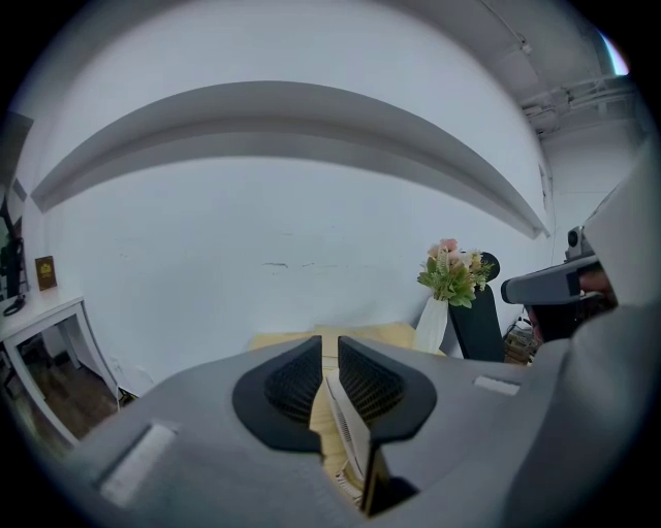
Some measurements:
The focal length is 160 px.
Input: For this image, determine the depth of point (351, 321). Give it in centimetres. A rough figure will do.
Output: 58 centimetres
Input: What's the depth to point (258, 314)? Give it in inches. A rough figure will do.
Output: 20 inches
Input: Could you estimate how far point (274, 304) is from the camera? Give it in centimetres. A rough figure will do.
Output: 50 centimetres
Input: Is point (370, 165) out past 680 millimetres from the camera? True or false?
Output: False
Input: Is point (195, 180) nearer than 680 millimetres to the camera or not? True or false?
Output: True
